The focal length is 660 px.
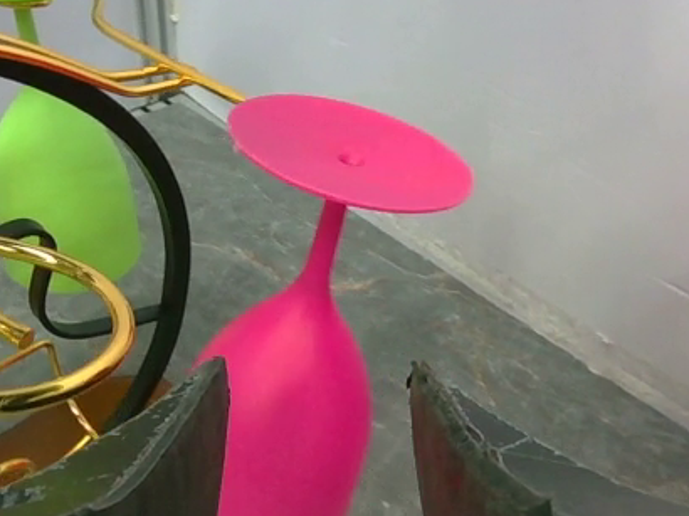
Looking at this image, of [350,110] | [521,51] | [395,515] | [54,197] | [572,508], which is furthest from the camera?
[521,51]

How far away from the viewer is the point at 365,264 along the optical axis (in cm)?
55.8

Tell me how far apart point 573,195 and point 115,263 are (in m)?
0.304

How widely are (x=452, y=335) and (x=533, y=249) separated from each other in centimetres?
8.8

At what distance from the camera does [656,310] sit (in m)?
0.445

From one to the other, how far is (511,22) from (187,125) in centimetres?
38.0

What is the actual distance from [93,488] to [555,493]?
0.179 feet

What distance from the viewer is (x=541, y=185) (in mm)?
473

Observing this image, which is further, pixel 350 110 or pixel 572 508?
pixel 350 110

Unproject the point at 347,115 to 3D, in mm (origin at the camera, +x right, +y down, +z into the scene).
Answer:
(1, -47, 220)

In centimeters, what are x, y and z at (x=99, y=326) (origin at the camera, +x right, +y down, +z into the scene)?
(-11.6, 3.3, 30.7)

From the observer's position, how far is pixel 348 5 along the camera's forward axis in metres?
0.542

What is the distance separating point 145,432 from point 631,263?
0.414m

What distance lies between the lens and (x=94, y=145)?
359 mm

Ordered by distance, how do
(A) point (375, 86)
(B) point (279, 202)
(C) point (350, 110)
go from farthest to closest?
(B) point (279, 202), (A) point (375, 86), (C) point (350, 110)

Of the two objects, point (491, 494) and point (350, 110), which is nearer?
point (491, 494)

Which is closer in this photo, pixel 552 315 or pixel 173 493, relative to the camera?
pixel 173 493

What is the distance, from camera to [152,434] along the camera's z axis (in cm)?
9.6

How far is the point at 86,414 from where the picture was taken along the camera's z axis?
1.314 ft

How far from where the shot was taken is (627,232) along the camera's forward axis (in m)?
0.439

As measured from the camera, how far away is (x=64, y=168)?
0.347 m

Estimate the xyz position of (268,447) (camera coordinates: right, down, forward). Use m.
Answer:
(-0.027, 0.067, 0.226)

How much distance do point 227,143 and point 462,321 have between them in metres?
0.318
